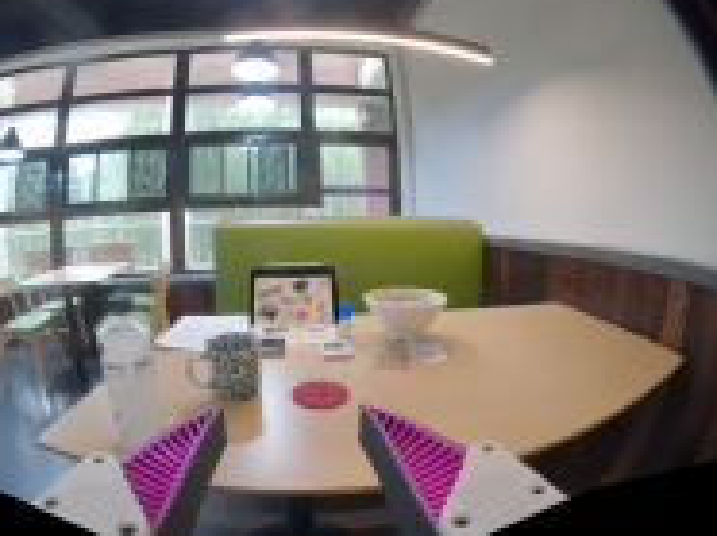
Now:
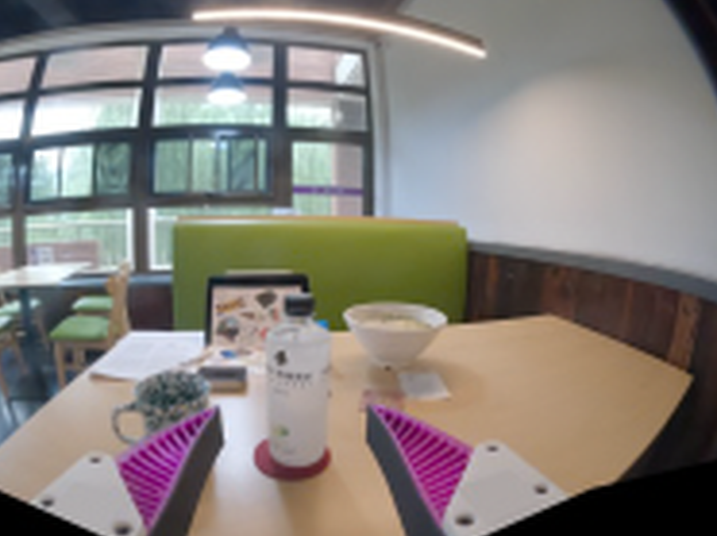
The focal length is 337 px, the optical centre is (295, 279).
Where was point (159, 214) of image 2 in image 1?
[194, 216]
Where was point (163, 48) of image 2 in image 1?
[191, 56]
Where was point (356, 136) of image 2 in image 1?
[382, 138]
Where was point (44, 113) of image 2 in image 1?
[77, 121]
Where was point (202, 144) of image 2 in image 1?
[233, 148]
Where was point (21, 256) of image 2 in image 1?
[59, 257]
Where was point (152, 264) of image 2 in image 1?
[188, 263]
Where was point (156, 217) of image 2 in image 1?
[190, 219]
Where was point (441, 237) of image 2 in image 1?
[457, 233]
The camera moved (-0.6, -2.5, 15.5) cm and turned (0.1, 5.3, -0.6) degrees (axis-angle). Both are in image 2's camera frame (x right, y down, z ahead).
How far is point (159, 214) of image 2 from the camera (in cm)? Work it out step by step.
Match in image 1: (194, 216)
Lens distortion: too large to triangulate
Depth by eye ≈ 291.2 cm
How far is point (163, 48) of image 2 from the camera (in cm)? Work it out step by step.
Match in image 1: (191, 56)
Lens distortion: too large to triangulate
Depth by eye ≈ 251.1 cm
